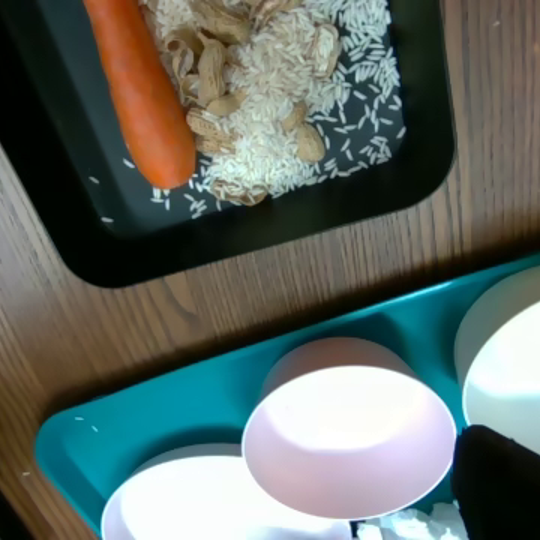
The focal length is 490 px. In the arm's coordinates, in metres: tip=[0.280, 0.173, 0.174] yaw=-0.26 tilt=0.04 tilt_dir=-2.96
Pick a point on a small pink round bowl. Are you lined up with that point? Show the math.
Small pink round bowl: at (350, 429)
Going straight down, the gripper lands at: (233, 182)
Offset right in the image ≈ 0.081 m
Offset up in the image ≈ -0.167 m
Image right, in the arm's axes = (cos(yaw), sin(yaw)) = (cos(-0.26), sin(-0.26)) = (0.966, -0.257)
Image up, in the arm's axes = (-sin(yaw), cos(yaw)) = (0.257, 0.966)
Move = offset right × image right + offset up × image up = 0.081 × (0.966, -0.257) + (-0.167) × (0.257, 0.966) = (0.035, -0.182) m
Target = tip + move = (0.280, 0.173) + (0.035, -0.182) = (0.315, -0.009) m
Distance to move = √(0.035² + (-0.182)²) = 0.185 m
Lined up (within 0.02 m)? 0.185 ≥ 0.02, so no
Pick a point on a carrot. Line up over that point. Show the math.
Carrot: at (159, 141)
Going straight down, the gripper lands at: (233, 182)
Offset right in the image ≈ -0.034 m
Offset up in the image ≈ 0.024 m
Image right, in the arm's axes = (cos(yaw), sin(yaw)) = (cos(-0.26), sin(-0.26)) = (0.966, -0.257)
Image up, in the arm's axes = (-sin(yaw), cos(yaw)) = (0.257, 0.966)
Move = offset right × image right + offset up × image up = -0.034 × (0.966, -0.257) + 0.024 × (0.257, 0.966) = (-0.027, 0.032) m
Target = tip + move = (0.280, 0.173) + (-0.027, 0.032) = (0.253, 0.205) m
Distance to move = √((-0.027)² + 0.032²) = 0.042 m
Already lined up (within 0.02 m)? 0.042 ≥ 0.02, so no
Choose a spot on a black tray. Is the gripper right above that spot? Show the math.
Black tray: at (20, 39)
Going straight down, the gripper lands at: (233, 182)
Offset right in the image ≈ -0.101 m
Offset up in the image ≈ 0.065 m
Image right, in the arm's axes = (cos(yaw), sin(yaw)) = (cos(-0.26), sin(-0.26)) = (0.966, -0.257)
Image up, in the arm's axes = (-sin(yaw), cos(yaw)) = (0.257, 0.966)
Move = offset right × image right + offset up × image up = -0.101 × (0.966, -0.257) + 0.065 × (0.257, 0.966) = (-0.081, 0.089) m
Target = tip + move = (0.280, 0.173) + (-0.081, 0.089) = (0.199, 0.262) m
Distance to move = √((-0.081)² + 0.089²) = 0.120 m
Lined up (within 0.02 m)? 0.120 ≥ 0.02, so no
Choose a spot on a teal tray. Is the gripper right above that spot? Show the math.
Teal tray: at (186, 407)
Going straight down, the gripper lands at: (233, 182)
Offset right in the image ≈ -0.029 m
Offset up in the image ≈ -0.159 m
Image right, in the arm's axes = (cos(yaw), sin(yaw)) = (cos(-0.26), sin(-0.26)) = (0.966, -0.257)
Image up, in the arm's axes = (-sin(yaw), cos(yaw)) = (0.257, 0.966)
Move = offset right × image right + offset up × image up = -0.029 × (0.966, -0.257) + (-0.159) × (0.257, 0.966) = (-0.069, -0.146) m
Target = tip + move = (0.280, 0.173) + (-0.069, -0.146) = (0.211, 0.027) m
Distance to move = √((-0.069)² + (-0.146)²) = 0.161 m
Lined up (within 0.02 m)? 0.161 ≥ 0.02, so no
